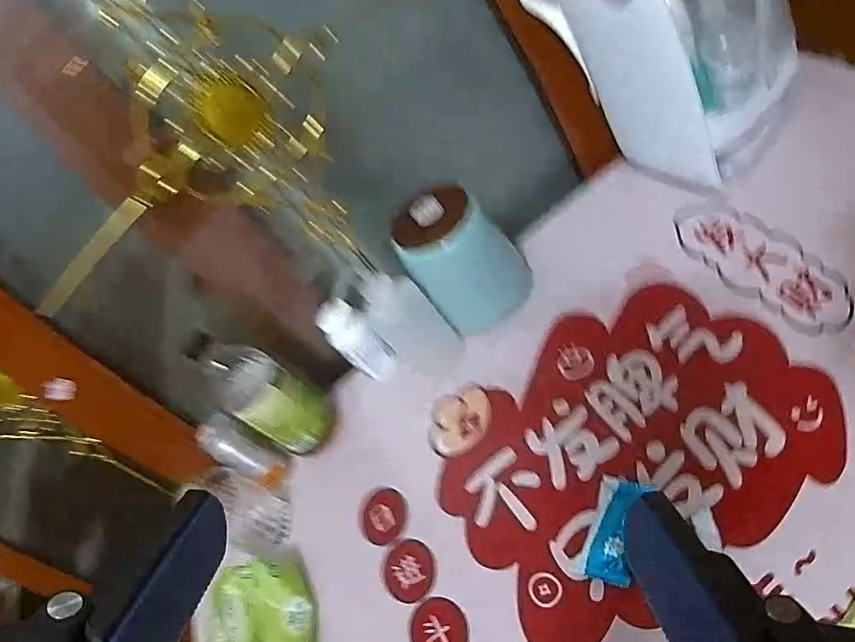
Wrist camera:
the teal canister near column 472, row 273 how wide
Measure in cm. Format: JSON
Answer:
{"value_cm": 9.9}
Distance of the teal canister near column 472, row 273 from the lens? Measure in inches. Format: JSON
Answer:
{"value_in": 20.2}
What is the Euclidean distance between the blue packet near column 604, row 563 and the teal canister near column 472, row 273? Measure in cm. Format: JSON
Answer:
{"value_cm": 29.8}
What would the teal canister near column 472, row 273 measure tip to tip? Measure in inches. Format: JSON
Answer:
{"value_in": 6.1}
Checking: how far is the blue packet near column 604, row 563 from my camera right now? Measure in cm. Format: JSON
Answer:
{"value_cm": 34.9}
